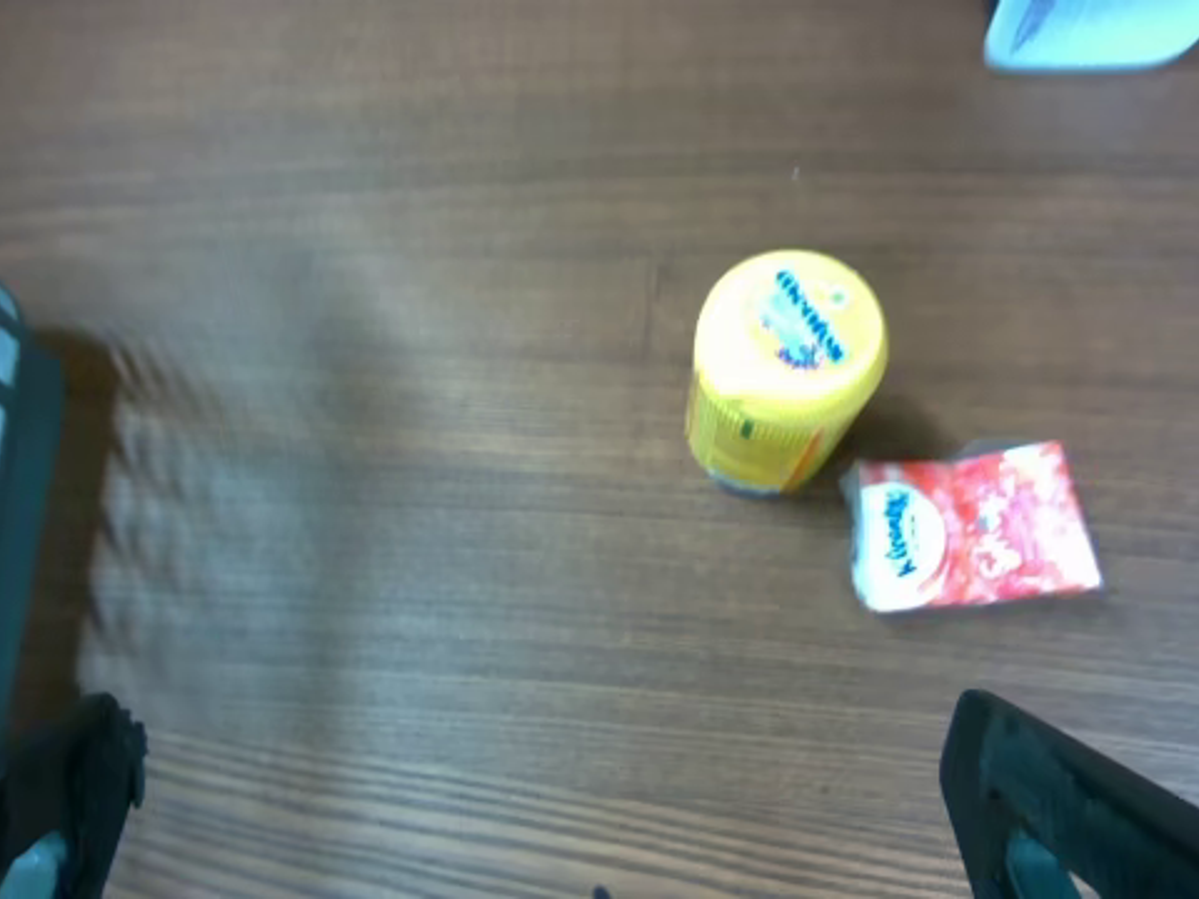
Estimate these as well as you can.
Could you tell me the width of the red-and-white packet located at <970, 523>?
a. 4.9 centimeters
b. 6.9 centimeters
a
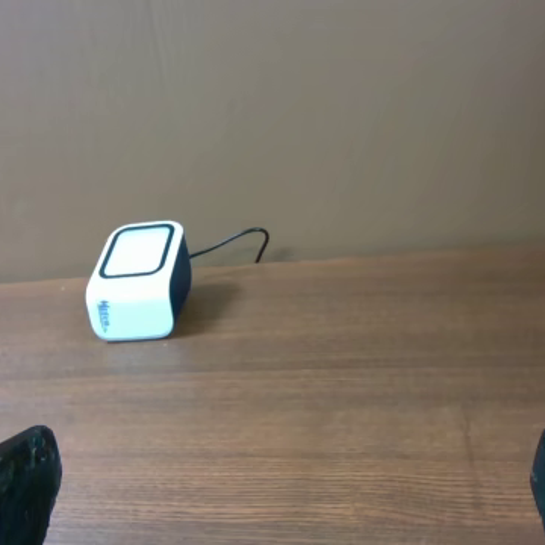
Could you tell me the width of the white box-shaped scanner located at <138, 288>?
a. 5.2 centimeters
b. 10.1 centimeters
b
